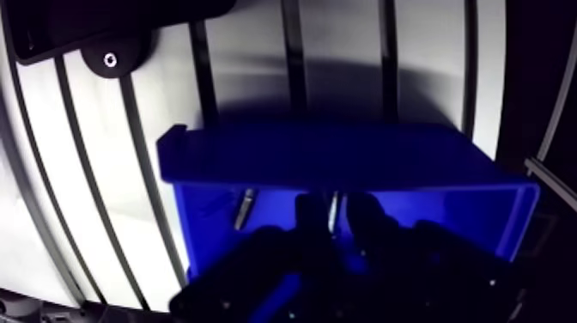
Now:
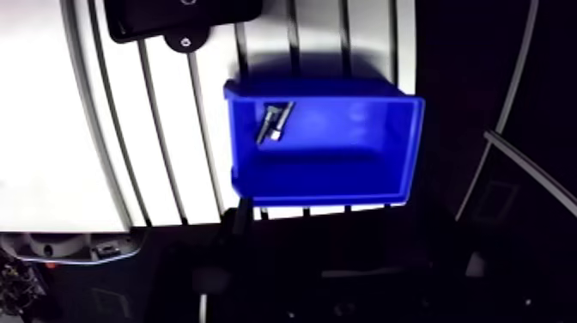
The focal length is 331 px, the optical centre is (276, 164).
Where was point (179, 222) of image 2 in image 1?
[138, 305]
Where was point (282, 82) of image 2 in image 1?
[269, 134]
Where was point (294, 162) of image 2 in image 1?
hidden
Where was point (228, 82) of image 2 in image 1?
[175, 128]
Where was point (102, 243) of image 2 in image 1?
[53, 312]
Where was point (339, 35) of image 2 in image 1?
[379, 47]
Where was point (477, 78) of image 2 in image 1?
[520, 100]
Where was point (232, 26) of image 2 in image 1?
[187, 28]
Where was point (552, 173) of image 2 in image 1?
out of view
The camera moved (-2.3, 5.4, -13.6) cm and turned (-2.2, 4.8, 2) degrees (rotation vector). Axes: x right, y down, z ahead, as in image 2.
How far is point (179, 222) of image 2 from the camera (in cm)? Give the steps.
Same point in image 1: (138, 305)
Lens distortion: too large to triangulate
Estimated depth ≈ 39.2 cm
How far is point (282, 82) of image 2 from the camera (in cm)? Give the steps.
Same point in image 1: (269, 134)
Lens distortion: small
Without the rotation = (269, 134) rotated by (2.2, -4.8, -2) degrees = (240, 122)
Shift in x = 240 - 282 = -42 px
Pixels from centre = 240 - 276 = -36 px
Depth = (focal length · move right - pixels from centre · move ahead) / shift = (331 · (-2.3) - (-36) · (-13.6)) / (-42) = (-761.3 - 489.6) / (-42) = -1250.9 / (-42) = 29.8 cm
